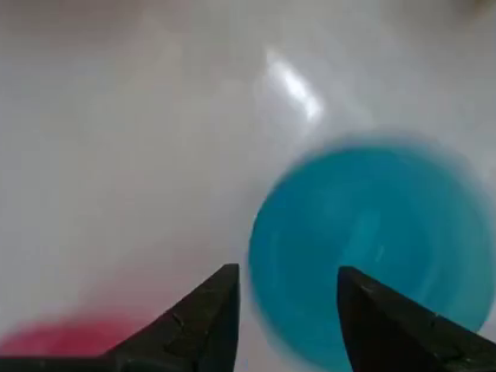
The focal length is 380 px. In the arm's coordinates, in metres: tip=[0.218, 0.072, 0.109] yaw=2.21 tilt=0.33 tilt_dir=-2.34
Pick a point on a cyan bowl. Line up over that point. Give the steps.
Cyan bowl: at (378, 247)
Where the gripper would land: (278, 235)
Offset right in the picture ~ 0.064 m
Offset up in the picture ~ -0.006 m
Picture right, in the arm's axes = (cos(yaw), sin(yaw)) = (cos(2.21), sin(2.21)) = (-0.597, 0.803)
Picture up, in the arm's axes = (-sin(yaw), cos(yaw)) = (-0.803, -0.597)
Move = offset right * picture right + offset up * picture up = 0.064 * (-0.597, 0.803) + (-0.006) * (-0.803, -0.597) = (-0.033, 0.055) m
New position = tip + move = (0.218, 0.072) + (-0.033, 0.055) = (0.185, 0.127) m
Distance to move = sqrt((-0.033)**2 + 0.055**2) = 0.064 m
Already lined up (within 0.02 m)? 0.064 >= 0.02, so no
